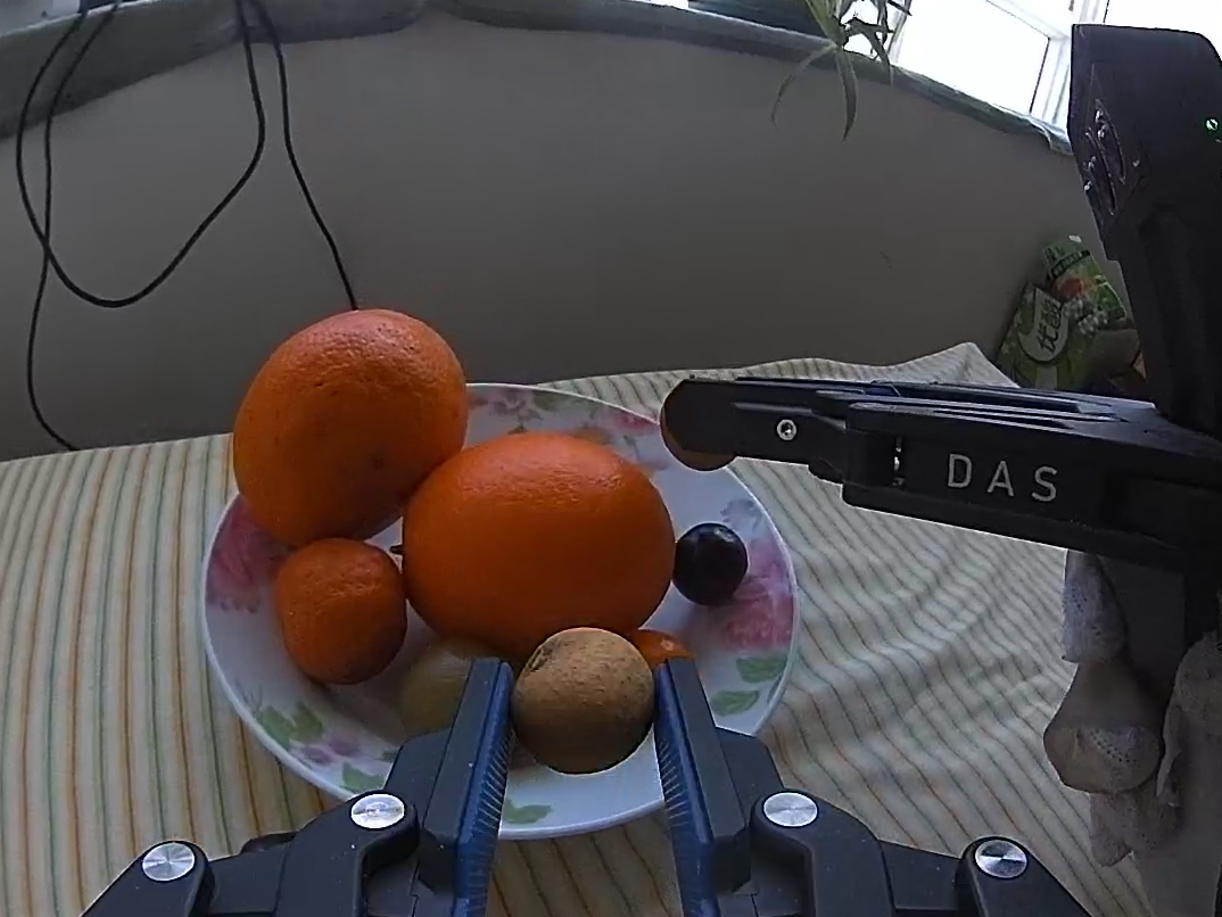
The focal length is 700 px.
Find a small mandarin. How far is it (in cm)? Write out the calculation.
Position in the image: (338, 609)
Edges: (328, 539), (354, 684)
Apparent span = √((354 − 328)² + (684 − 539)²) = 147 px
Actual span ≈ 3.7 cm
Depth = focal length × actual span ÷ apparent span = 700 × 3.7 ÷ 147 = 17.6 cm
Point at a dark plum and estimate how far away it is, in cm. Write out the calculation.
Position in the image: (708, 562)
Edges: (708, 606), (714, 522)
Apparent span = √((714 − 708)² + (606 − 522)²) = 84 px
Actual span ≈ 2.5 cm
Depth = focal length × actual span ÷ apparent span = 700 × 2.5 ÷ 84 = 20.8 cm
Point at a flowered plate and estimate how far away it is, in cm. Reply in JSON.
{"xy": [757, 652], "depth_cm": 19.1}
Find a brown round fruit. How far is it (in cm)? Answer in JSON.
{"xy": [585, 701], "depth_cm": 10.7}
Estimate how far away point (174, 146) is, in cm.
33.1
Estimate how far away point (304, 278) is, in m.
0.428
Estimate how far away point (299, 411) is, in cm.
16.6
